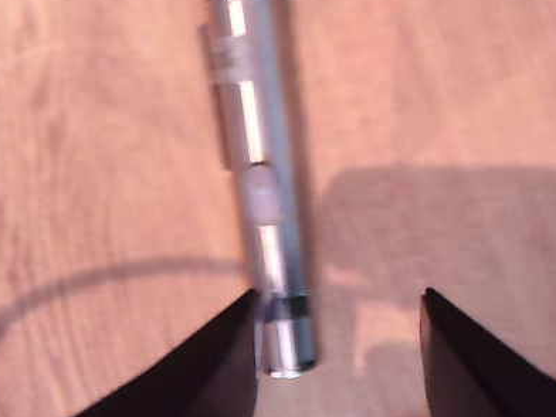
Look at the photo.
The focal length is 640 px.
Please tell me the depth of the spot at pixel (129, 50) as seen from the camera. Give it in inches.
Approximately 6.4 in.
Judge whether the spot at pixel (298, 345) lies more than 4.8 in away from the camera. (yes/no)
yes
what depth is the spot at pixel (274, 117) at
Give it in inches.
6.1 in, roughly.
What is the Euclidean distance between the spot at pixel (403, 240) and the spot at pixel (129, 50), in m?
Close to 0.086 m.
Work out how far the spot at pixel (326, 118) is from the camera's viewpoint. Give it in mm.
It's roughly 165 mm from the lens.
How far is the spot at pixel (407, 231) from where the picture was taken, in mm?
171 mm or so.
